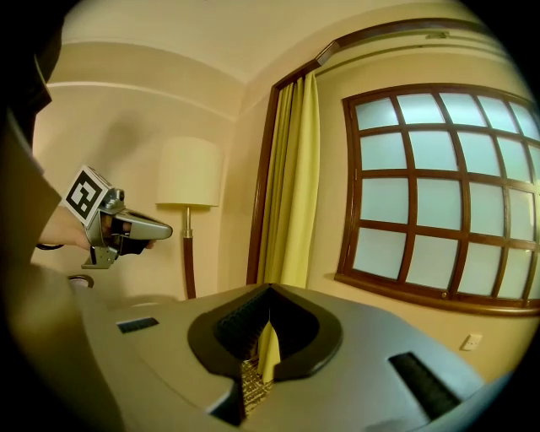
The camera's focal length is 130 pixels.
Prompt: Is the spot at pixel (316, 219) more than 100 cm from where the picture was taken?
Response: no

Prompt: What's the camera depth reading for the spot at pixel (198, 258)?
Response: 101.8 cm

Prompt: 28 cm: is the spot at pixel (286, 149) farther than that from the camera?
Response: yes

